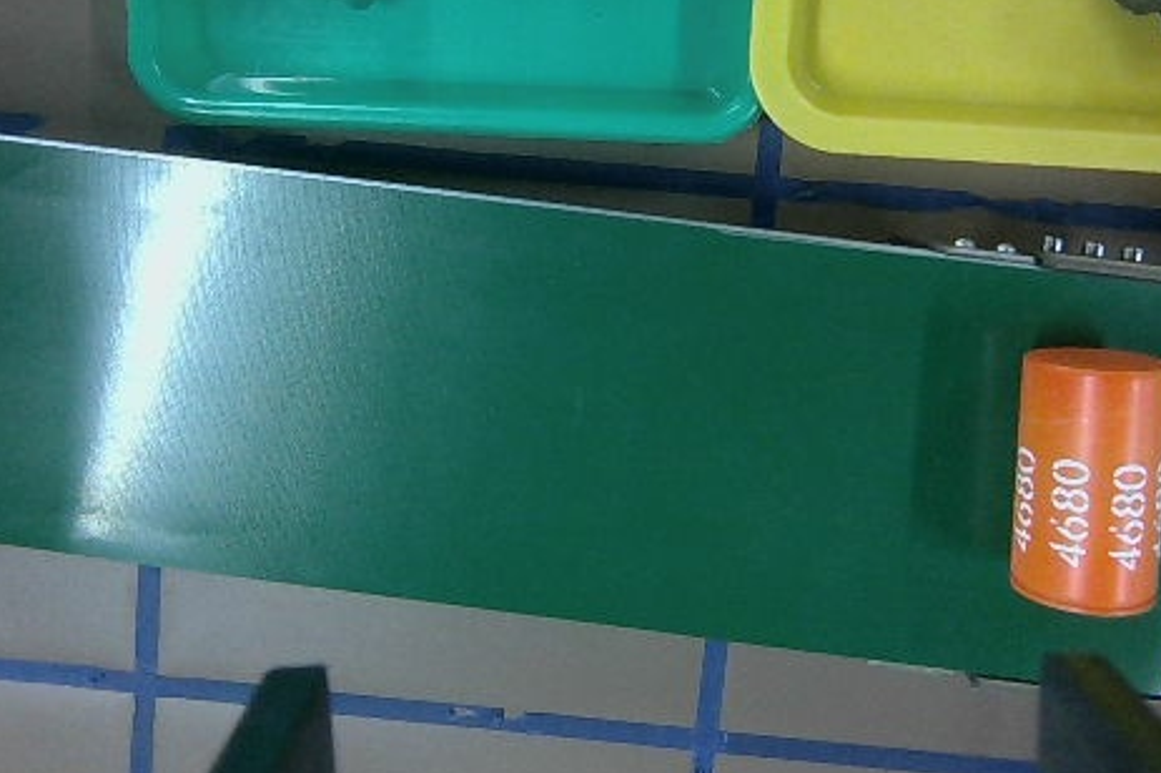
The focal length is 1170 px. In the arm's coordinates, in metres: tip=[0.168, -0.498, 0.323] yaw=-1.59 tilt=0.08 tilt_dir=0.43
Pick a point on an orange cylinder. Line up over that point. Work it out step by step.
Orange cylinder: at (1097, 405)
Spot straight below the gripper: (654, 402)
Error right in the picture ~ 0.146 m
Error up in the picture ~ 0.001 m
Picture right, in the arm's axes = (cos(yaw), sin(yaw)) = (cos(-1.59), sin(-1.59)) = (-0.019, -1.000)
Picture up, in the arm's axes = (-sin(yaw), cos(yaw)) = (1.000, -0.019)
Move = error right * picture right + error up * picture up = 0.146 * (-0.019, -1.000) + 0.001 * (1.000, -0.019) = (-0.002, -0.146) m
Goal = tip + move = (0.168, -0.498) + (-0.002, -0.146) = (0.166, -0.644) m
Distance to move = sqrt((-0.002)**2 + (-0.146)**2) = 0.146 m
Lined up already (within 0.02 m)? 0.146 >= 0.02, so no
